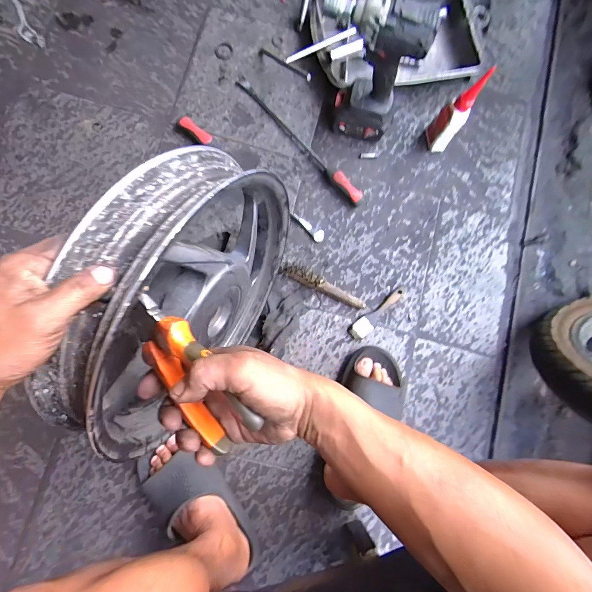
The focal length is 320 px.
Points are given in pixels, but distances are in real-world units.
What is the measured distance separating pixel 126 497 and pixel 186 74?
0.827 meters

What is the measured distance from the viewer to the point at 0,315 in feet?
0.701

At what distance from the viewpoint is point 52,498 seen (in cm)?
55.0

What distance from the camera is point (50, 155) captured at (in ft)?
2.081

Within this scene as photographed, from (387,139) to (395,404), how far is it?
54.8 centimetres

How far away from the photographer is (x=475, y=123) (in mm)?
729

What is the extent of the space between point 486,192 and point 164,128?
2.261 ft

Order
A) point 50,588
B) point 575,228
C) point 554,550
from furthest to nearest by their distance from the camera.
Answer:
point 575,228
point 50,588
point 554,550

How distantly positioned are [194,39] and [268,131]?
0.846ft

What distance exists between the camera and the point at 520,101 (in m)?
0.741

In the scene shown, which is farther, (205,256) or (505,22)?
(505,22)

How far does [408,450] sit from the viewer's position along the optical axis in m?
0.247

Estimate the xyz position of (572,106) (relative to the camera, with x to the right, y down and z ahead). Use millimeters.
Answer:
(679, -465, 799)

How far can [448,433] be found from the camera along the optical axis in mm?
625

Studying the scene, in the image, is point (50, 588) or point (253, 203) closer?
point (50, 588)

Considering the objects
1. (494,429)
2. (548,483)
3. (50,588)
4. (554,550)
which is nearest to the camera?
(554,550)

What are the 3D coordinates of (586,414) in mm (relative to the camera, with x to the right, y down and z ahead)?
(448, 183, 500)

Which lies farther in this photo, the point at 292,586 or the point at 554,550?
the point at 292,586

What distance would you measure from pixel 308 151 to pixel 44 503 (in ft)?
2.631

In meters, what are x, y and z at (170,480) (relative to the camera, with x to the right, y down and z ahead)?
(-0.200, 0.294, 0.518)

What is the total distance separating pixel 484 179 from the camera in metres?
0.708

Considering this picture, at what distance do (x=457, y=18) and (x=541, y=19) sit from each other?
24.9 cm

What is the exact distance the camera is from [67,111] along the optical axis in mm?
650
